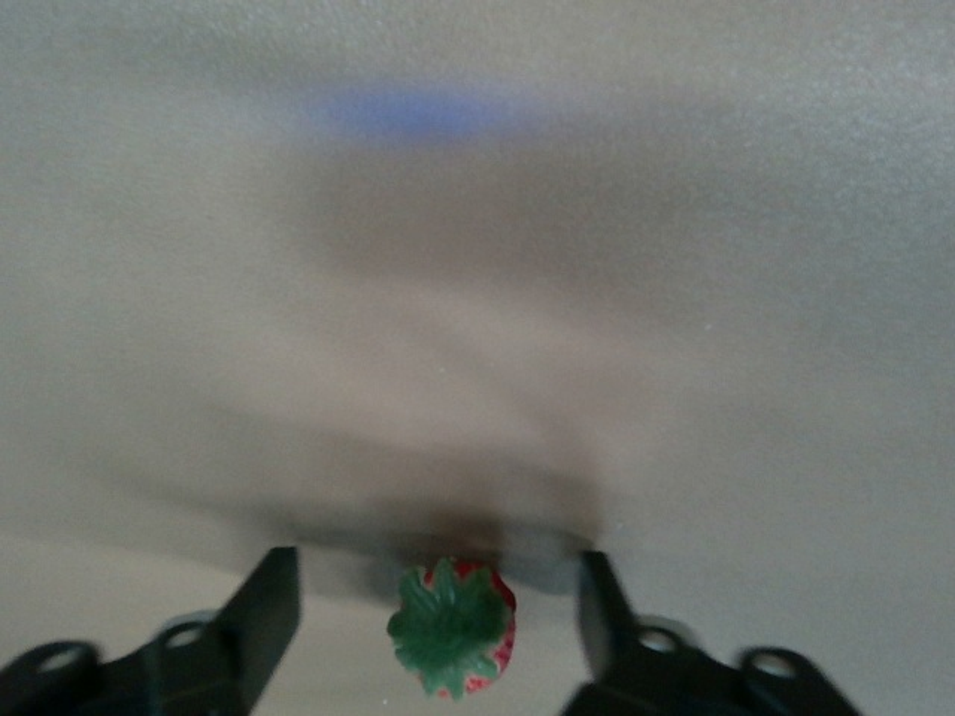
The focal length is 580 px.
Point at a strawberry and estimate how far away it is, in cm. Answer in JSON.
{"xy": [452, 625], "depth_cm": 13.8}
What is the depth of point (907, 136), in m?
0.105
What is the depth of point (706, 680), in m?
0.104
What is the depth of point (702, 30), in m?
0.100
